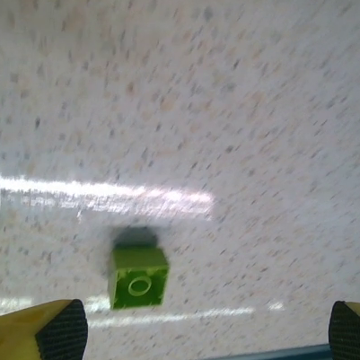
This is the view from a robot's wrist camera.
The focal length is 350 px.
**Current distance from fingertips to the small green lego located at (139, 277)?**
The distance separating the small green lego located at (139, 277) from the fingertips is 11.8 cm.

